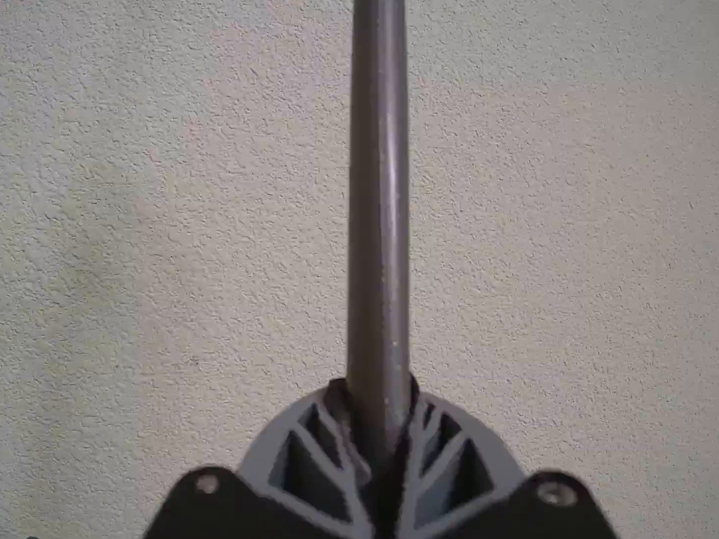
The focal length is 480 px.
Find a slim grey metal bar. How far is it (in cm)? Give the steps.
Location: (375, 119)
Opposite edges: (350, 120), (408, 120)
Apparent size = 408 − 350 = 58 px
Actual size ≈ 1.4 cm
Distance from the camera = focal length × actual size ÷ apparent size = 480 × 1.4 ÷ 58 = 11.6 cm
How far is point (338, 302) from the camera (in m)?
0.309
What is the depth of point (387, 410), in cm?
10.5
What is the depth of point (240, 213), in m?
0.287
